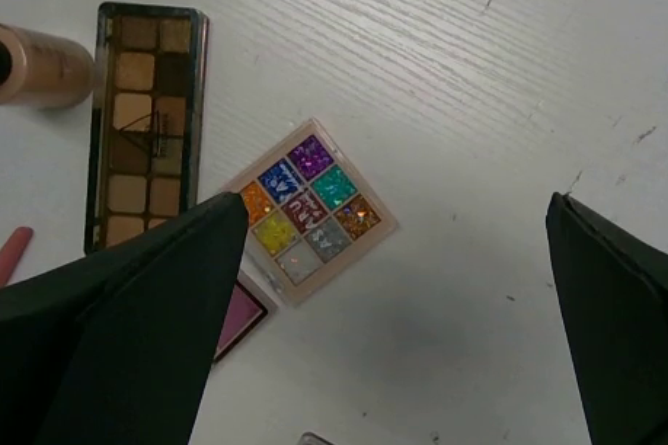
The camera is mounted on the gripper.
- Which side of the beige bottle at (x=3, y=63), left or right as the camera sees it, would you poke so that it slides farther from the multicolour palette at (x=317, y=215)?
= right
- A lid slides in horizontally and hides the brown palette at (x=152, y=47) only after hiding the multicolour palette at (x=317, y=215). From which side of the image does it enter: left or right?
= right
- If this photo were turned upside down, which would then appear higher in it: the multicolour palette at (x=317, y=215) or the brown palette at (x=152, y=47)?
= the multicolour palette
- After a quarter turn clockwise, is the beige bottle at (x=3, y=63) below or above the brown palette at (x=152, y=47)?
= above
